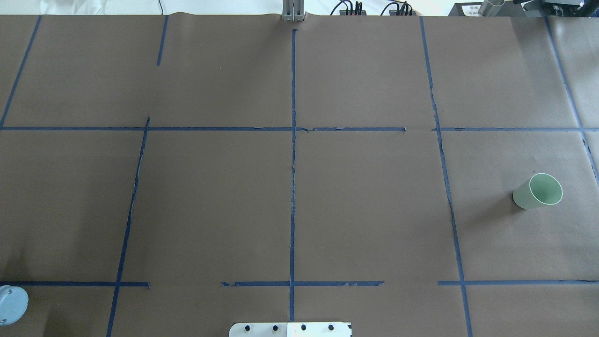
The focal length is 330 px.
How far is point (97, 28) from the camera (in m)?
1.024
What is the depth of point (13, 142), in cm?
87.1
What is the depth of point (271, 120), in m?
0.905
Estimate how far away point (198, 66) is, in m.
0.970
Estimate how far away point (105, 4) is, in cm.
118.9
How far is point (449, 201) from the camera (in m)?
0.828
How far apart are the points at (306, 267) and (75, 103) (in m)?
0.787
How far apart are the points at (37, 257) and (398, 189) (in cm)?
88.4
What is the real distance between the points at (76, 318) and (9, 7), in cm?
114.8
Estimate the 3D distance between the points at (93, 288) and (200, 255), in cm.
24.5
